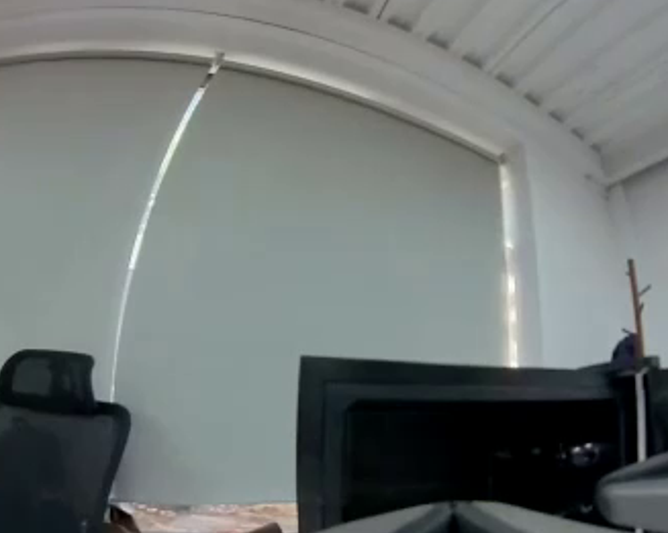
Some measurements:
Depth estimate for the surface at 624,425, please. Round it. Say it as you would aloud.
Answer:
Twenty-one centimetres.
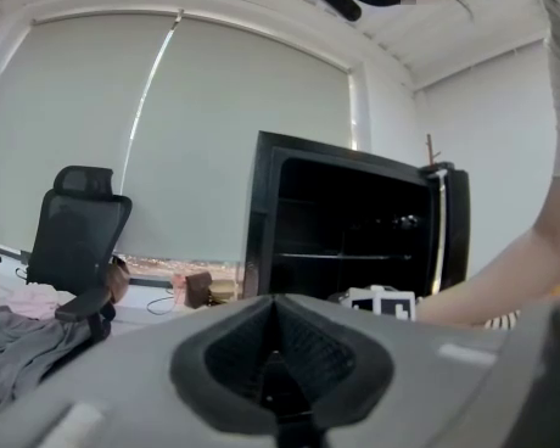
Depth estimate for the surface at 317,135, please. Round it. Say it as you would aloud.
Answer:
One hundred thirty-six centimetres.
